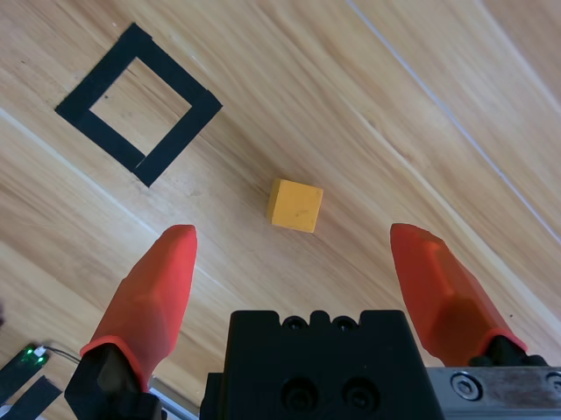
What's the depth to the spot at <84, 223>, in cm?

The spot at <84, 223> sits about 31.0 cm away.

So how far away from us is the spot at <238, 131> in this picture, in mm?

The camera is 323 mm from the spot at <238, 131>.

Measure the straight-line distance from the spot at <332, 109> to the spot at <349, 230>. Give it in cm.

Close to 12.2 cm.

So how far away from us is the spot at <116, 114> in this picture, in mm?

Close to 303 mm.

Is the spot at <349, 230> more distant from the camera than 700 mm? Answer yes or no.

No.

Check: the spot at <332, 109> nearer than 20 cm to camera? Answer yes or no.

No.

